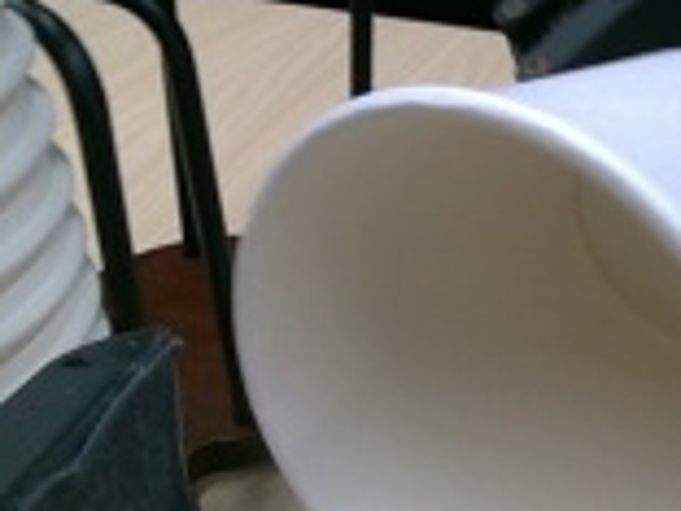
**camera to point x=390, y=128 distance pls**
4.8 inches.

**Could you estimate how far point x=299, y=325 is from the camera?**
5.7 inches.

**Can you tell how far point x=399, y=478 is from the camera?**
6.0 inches.

